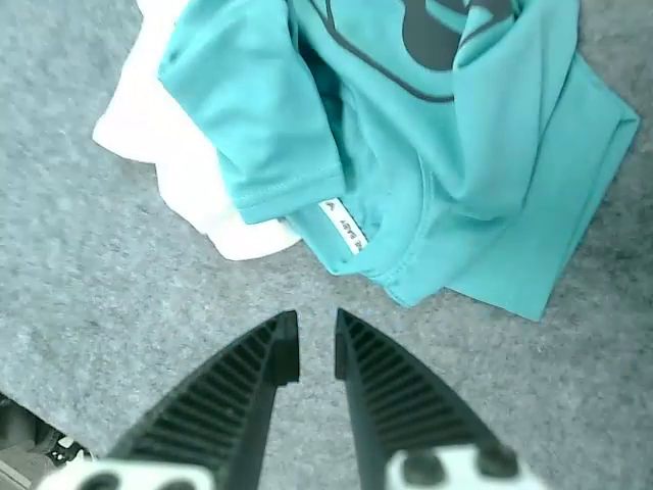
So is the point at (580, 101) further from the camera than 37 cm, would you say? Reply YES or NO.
NO

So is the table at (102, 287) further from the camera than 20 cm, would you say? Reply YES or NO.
YES

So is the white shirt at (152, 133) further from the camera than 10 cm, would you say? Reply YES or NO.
YES

